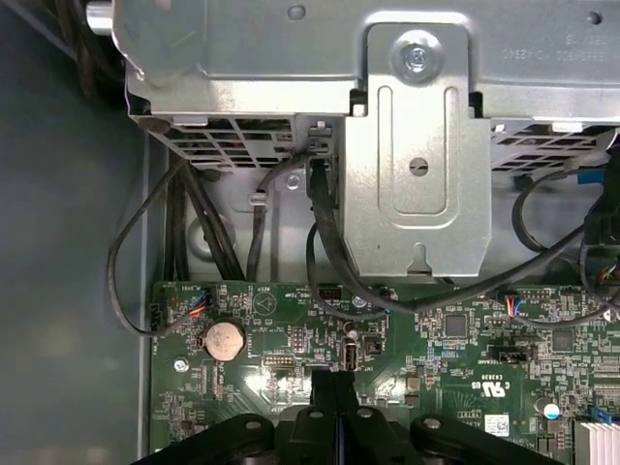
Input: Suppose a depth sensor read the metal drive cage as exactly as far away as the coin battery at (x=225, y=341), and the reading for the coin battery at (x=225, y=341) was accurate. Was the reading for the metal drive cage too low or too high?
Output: too high
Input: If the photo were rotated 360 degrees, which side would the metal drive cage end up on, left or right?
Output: right
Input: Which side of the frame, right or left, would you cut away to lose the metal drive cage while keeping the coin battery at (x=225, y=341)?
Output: right
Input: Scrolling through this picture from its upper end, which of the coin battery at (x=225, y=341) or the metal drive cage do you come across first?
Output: the metal drive cage
